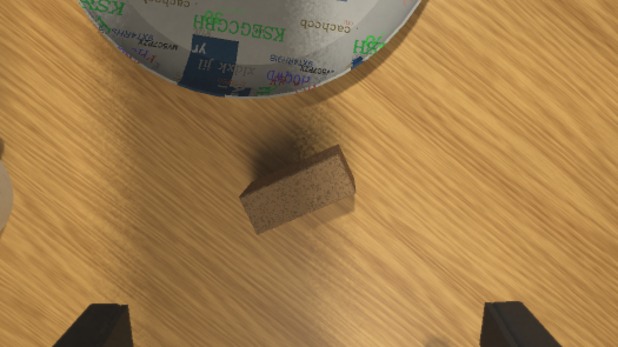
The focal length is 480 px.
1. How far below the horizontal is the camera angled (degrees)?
78 deg
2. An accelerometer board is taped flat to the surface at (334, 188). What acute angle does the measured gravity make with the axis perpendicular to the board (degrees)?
0 deg
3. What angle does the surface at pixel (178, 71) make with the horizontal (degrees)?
45 deg
